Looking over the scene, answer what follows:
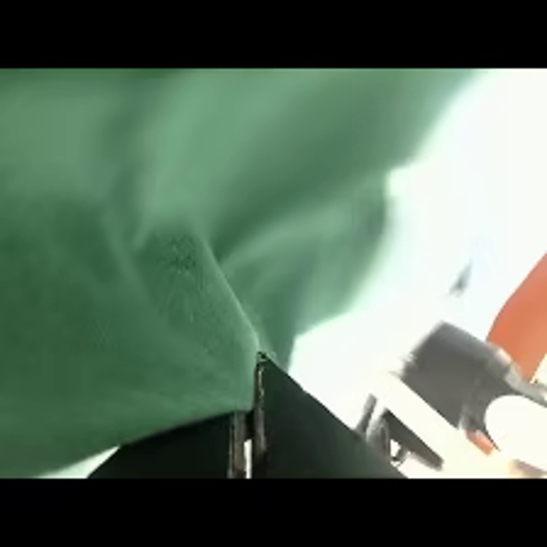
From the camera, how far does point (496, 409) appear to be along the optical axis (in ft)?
1.683

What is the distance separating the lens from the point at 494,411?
51.4 centimetres

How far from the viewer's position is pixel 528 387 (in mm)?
516

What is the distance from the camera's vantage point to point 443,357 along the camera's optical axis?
56.3 cm

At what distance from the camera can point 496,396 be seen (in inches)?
20.45

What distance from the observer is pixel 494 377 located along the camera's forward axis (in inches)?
21.04

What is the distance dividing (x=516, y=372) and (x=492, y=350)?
3.0 centimetres

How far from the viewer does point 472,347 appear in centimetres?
56.4

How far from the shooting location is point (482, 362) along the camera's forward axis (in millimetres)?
548

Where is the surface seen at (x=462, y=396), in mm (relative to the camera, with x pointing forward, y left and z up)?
(537, -190, -104)

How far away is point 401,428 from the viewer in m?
0.597

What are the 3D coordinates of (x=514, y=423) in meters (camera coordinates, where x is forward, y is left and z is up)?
(0.498, -0.220, -0.120)

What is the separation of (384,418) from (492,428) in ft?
0.388

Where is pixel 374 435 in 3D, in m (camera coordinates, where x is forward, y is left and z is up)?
(0.614, -0.125, -0.160)
